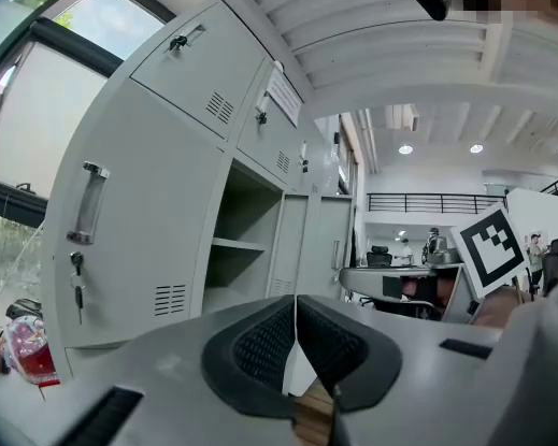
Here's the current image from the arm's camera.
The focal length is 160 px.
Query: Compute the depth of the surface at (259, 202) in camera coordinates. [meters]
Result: 0.667 m
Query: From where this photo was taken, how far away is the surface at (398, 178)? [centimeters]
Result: 543.0 cm
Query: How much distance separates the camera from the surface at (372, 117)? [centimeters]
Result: 390.9 cm
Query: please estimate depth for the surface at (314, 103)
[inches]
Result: 58.3 in
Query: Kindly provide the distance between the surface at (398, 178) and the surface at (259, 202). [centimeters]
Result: 700.1 cm
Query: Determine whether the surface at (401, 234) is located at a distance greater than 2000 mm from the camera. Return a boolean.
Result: true
